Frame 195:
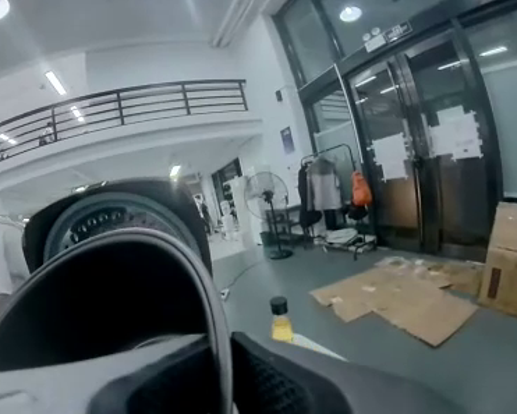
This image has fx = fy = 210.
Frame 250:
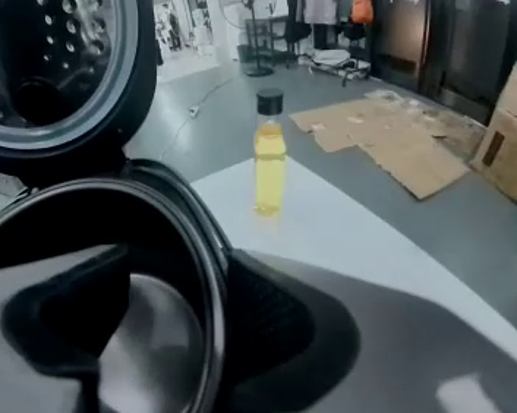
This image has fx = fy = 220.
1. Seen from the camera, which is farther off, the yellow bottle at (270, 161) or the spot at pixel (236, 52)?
The spot at pixel (236, 52).
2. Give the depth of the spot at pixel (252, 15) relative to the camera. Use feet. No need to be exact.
8 ft.
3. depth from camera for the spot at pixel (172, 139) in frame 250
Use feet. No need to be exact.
6 ft.
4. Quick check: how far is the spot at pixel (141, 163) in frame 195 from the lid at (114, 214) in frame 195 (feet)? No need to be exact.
16 ft.
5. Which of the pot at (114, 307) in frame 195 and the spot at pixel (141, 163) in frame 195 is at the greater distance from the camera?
The spot at pixel (141, 163) in frame 195.
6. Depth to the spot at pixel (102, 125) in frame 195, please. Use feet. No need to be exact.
10 ft.
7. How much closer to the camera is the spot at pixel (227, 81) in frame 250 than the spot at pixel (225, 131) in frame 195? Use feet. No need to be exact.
4 ft.
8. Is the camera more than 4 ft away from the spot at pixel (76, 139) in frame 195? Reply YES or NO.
YES.
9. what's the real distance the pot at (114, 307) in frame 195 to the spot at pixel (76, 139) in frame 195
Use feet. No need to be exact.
13 ft.
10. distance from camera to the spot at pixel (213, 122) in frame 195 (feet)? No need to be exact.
13 ft.
